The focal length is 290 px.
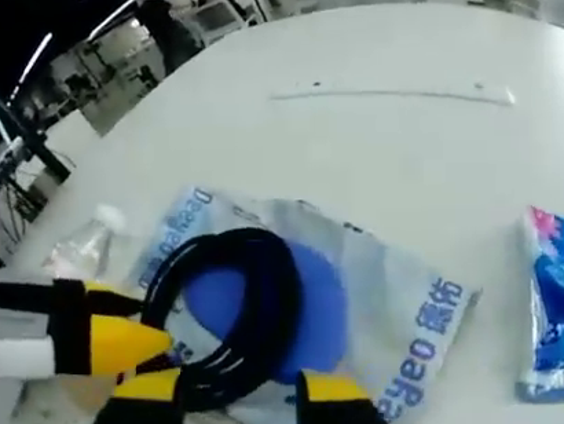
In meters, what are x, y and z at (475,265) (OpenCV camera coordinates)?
(0.113, 0.026, 0.137)

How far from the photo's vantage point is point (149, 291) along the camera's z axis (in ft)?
0.568

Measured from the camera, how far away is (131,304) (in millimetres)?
170

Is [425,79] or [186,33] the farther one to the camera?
[186,33]

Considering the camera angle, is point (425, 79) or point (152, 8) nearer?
point (425, 79)

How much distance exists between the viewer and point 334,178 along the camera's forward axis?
0.217m

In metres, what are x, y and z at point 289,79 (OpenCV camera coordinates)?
(0.016, -0.189, 0.381)

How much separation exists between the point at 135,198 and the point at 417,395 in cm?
32.4

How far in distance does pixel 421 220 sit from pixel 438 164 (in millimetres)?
58

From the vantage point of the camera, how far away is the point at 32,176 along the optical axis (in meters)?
1.339

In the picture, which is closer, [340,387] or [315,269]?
[340,387]

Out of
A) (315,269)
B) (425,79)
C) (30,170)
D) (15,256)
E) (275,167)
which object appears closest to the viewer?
(315,269)

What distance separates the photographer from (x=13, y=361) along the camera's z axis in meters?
0.071

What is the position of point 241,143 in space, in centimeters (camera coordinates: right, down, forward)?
(-4.1, -7.3, 29.8)

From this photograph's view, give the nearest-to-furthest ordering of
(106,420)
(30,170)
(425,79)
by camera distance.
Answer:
(106,420), (425,79), (30,170)

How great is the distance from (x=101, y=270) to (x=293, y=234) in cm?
18.0

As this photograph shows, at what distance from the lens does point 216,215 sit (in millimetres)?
208

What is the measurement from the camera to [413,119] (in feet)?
0.783

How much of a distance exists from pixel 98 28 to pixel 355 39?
5451mm

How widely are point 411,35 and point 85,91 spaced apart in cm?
553.6

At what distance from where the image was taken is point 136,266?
19.8 cm

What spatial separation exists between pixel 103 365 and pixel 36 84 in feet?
19.421

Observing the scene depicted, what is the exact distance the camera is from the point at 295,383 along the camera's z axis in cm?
12.1
